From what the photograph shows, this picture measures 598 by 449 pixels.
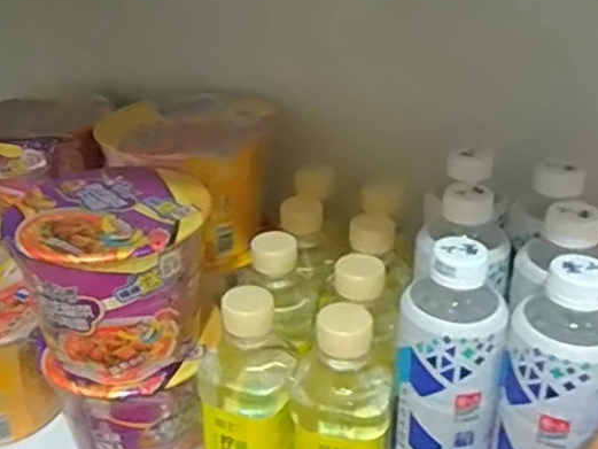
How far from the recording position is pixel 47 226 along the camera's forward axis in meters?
0.424

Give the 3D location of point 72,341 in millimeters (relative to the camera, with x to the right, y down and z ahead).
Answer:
(-145, 74, 430)

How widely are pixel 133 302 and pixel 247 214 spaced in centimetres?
17.2

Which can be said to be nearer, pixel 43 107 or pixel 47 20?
pixel 43 107

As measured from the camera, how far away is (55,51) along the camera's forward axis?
2.612 ft

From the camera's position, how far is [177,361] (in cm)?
46.2

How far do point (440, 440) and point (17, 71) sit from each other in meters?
0.648

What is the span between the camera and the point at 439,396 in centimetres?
39.5

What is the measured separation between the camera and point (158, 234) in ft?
1.340

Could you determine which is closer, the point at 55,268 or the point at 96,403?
the point at 55,268

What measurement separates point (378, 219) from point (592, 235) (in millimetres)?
148

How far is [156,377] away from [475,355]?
205 millimetres

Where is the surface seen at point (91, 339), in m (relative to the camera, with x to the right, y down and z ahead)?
(-0.132, 0.072, 0.425)

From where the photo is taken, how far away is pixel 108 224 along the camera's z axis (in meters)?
0.428

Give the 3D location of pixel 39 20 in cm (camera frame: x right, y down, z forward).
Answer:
(-30.2, -23.7, 76.1)

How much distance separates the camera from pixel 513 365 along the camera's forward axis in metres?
0.383

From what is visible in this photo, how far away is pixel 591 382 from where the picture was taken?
0.362m

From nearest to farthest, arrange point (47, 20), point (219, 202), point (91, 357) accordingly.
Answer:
point (91, 357) < point (219, 202) < point (47, 20)

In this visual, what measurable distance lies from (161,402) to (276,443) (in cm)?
8.1

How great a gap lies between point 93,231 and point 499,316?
0.243m

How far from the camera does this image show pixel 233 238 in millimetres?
568

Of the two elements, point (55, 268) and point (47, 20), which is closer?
point (55, 268)

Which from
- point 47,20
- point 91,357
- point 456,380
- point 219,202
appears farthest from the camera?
point 47,20
